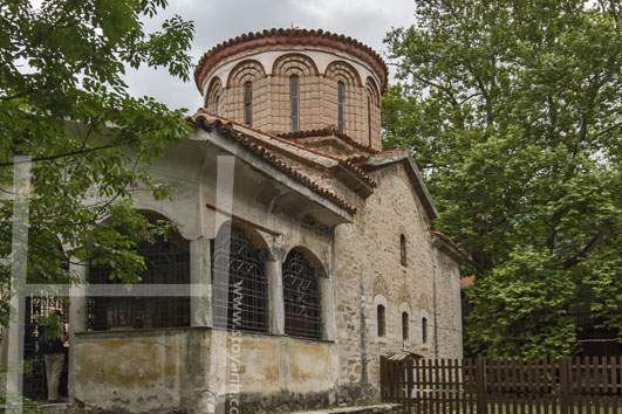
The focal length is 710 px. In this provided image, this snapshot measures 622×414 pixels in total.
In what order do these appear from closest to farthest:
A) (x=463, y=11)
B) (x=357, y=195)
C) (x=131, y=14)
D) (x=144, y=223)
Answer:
(x=131, y=14), (x=144, y=223), (x=357, y=195), (x=463, y=11)

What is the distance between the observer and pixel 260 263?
408 inches

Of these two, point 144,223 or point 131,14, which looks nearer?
point 131,14

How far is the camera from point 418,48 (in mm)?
21701

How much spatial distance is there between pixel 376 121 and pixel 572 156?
18.7 ft

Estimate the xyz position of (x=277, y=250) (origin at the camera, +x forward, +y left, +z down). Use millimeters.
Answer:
(10530, 511, 646)

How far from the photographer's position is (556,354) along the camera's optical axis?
1729cm

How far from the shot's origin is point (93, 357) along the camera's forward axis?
8.80 metres

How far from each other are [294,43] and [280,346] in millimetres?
8424

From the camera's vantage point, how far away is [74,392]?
8.81 metres

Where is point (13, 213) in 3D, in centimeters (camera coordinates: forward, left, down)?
(447, 192, 4)

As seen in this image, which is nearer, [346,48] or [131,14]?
[131,14]

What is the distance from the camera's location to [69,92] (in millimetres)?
3981

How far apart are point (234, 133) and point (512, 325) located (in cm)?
1239

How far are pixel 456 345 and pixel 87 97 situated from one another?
17.1 meters

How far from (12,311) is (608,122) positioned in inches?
724

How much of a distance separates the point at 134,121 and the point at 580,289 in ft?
53.1

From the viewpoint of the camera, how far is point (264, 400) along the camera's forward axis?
31.6 feet

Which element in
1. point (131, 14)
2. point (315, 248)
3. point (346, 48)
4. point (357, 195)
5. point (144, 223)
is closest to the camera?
point (131, 14)

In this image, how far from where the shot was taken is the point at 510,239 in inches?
755

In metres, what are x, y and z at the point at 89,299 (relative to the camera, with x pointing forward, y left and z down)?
(9.21, 2.91, 1.22)

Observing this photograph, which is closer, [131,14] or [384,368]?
[131,14]

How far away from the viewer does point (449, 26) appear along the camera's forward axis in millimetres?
21963
